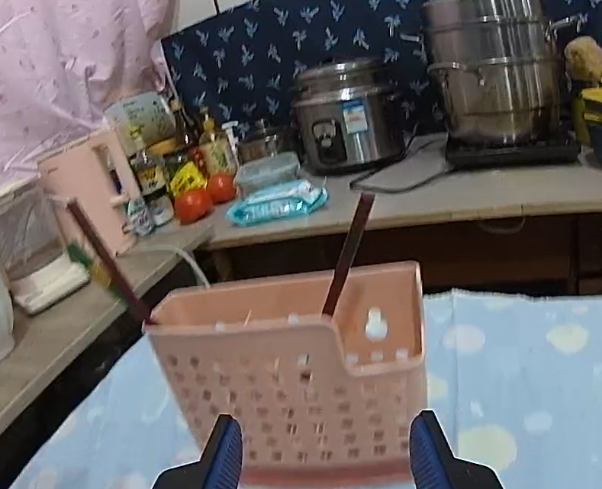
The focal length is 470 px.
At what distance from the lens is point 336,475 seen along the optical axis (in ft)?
1.04

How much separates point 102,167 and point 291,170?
405 mm

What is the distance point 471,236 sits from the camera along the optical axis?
842 millimetres

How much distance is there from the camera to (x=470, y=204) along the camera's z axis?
75.3 centimetres

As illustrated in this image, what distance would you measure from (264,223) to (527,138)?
56.1 centimetres

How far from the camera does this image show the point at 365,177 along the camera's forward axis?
1043mm

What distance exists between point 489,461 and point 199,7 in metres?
1.56

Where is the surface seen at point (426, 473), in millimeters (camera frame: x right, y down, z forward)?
(28, 50, 93)

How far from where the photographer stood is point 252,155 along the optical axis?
1.32 metres

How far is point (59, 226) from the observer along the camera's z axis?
0.86 metres

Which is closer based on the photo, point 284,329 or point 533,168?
point 284,329

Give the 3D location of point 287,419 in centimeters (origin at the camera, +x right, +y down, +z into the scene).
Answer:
(-1.0, 11.8, 30.6)

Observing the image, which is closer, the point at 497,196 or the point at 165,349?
the point at 165,349

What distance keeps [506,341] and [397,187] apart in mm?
541

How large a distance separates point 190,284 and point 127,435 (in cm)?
51.0

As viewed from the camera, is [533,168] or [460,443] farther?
[533,168]

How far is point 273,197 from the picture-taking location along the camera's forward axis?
2.992 ft

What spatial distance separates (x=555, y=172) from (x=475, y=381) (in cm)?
60.7

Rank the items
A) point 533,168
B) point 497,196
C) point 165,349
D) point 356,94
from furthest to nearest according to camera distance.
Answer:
point 356,94
point 533,168
point 497,196
point 165,349

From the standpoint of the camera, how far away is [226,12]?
4.308ft

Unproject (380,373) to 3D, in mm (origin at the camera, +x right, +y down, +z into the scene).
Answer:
(49, 79, 282)

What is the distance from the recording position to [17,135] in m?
0.92

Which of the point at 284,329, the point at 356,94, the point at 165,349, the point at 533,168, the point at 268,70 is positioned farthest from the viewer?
the point at 268,70
